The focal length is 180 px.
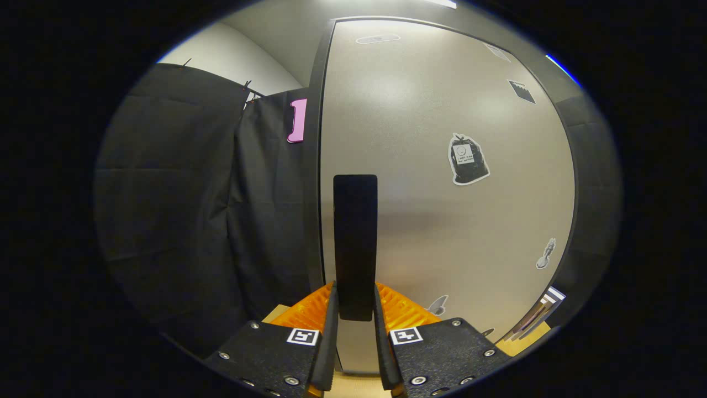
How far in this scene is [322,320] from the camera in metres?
0.08

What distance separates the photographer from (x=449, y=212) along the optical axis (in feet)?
0.49

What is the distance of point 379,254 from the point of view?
0.16 metres

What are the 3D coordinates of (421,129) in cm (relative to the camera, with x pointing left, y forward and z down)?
(-5.7, 14.2, -8.0)

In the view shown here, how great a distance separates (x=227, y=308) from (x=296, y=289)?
1.330 feet

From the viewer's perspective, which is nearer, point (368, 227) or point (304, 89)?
point (368, 227)

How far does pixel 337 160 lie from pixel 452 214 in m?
0.12

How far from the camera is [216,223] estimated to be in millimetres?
647

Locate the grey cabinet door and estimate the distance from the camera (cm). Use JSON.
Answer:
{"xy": [442, 210], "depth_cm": 14.9}

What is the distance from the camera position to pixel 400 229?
0.504 ft

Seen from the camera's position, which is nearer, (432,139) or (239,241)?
(432,139)

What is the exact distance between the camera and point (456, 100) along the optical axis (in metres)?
0.13

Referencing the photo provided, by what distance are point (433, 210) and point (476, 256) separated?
78mm

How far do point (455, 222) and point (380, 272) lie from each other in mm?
88

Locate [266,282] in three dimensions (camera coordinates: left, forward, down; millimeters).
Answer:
(436, 708, 413)

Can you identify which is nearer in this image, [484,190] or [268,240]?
[484,190]

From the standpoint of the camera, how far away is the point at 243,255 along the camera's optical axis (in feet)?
2.31

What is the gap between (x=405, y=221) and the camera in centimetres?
15.3
